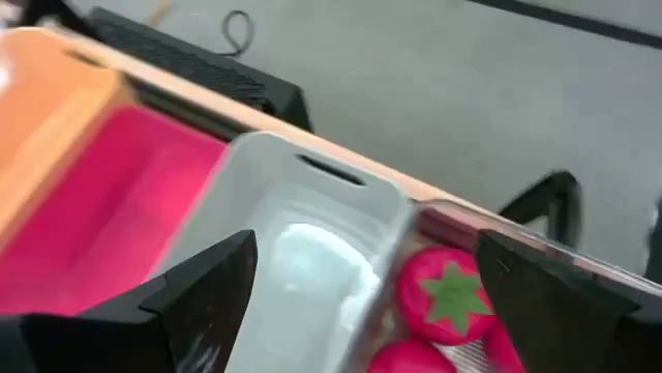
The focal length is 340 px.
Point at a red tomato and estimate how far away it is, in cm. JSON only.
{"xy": [442, 300], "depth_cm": 21.5}
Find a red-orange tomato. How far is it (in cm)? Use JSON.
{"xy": [424, 265], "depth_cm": 22.7}
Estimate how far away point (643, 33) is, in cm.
130.6
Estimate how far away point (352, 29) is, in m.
1.43
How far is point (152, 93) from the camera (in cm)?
30.2
